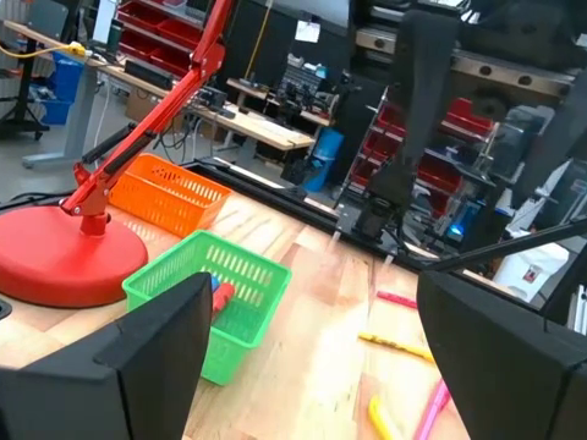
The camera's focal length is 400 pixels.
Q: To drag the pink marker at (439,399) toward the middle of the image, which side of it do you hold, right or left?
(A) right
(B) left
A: B
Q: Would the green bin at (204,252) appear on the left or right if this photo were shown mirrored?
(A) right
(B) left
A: A
